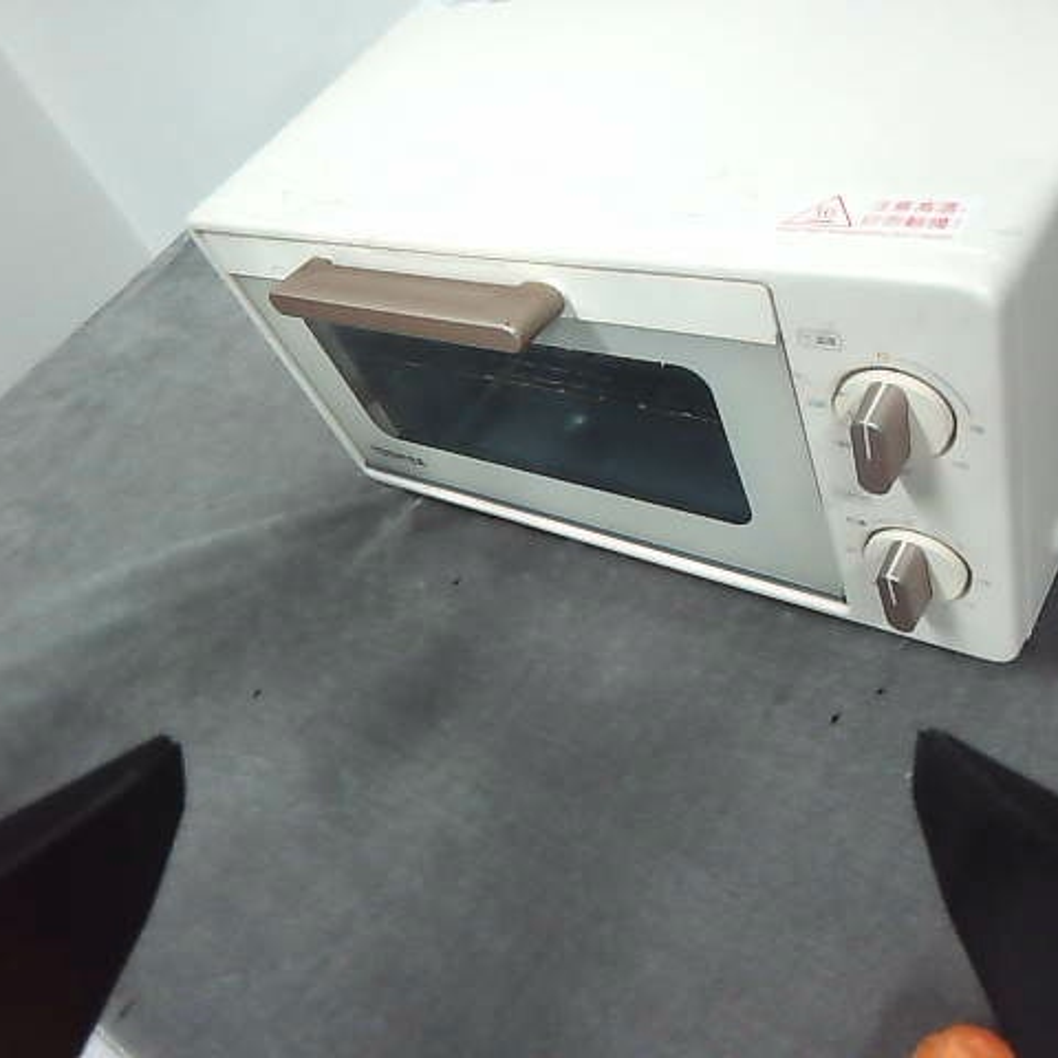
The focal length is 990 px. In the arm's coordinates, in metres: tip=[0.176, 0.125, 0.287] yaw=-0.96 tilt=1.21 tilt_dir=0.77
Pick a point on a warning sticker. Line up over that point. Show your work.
Warning sticker: at (878, 214)
Going straight down, the gripper lands: below the picture
Gap right in the picture ≈ 0.076 m
Gap up in the picture ≈ 0.194 m
Picture right, in the arm's axes = (cos(yaw), sin(yaw)) = (cos(-0.96), sin(-0.96)) = (0.574, -0.819)
Picture up, in the arm's axes = (-sin(yaw), cos(yaw)) = (0.819, 0.574)
Move = gap right × picture right + gap up × picture up = 0.076 × (0.574, -0.819) + 0.194 × (0.819, 0.574) = (0.203, 0.049) m
New position = tip + move = (0.176, 0.125) + (0.203, 0.049) = (0.379, 0.174) m
Distance to move = √(0.203² + 0.049²) = 0.209 m
Lined up before the move (within 0.02 m)? 0.209 ≥ 0.02, so no
